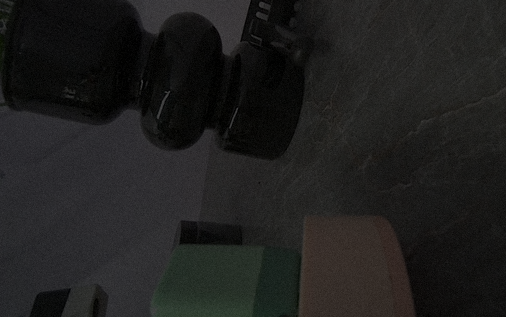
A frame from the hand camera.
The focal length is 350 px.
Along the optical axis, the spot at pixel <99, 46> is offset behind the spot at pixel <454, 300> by fifteen centimetres.
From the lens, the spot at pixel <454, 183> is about eleven centimetres away.
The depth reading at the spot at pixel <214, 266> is twelve centimetres.
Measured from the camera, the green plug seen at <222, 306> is eleven centimetres away.
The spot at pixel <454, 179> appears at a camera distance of eleven centimetres.
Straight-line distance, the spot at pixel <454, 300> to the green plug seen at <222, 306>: eight centimetres.
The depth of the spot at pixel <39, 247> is sixty-eight centimetres.
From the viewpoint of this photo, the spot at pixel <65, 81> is twenty-six centimetres away.
